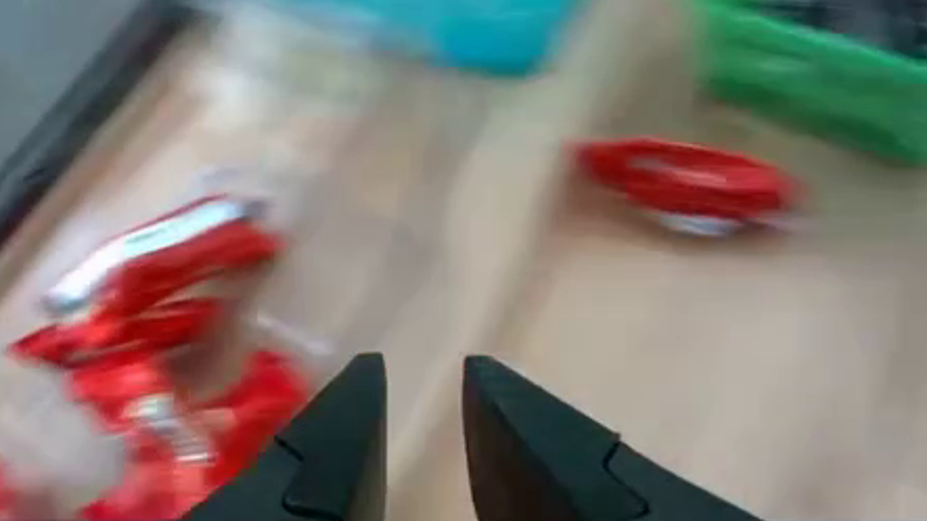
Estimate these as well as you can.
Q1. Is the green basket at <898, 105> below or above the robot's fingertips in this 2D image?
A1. above

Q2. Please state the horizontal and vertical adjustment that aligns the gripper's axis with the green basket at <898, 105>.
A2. right by 16.8 centimetres and up by 2.9 centimetres

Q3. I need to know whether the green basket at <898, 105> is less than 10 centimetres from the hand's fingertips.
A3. nope

